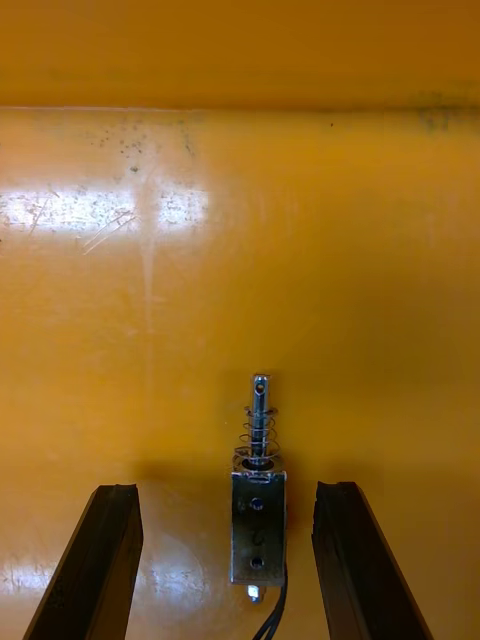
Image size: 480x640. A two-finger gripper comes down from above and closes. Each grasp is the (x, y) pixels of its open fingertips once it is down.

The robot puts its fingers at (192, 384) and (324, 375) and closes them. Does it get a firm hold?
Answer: No

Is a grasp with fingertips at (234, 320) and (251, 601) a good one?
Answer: No

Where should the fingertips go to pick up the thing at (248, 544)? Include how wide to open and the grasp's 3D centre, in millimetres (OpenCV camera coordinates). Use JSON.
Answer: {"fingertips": [[193, 466], [321, 468]], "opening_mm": 35, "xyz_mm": [7, 44, 109]}

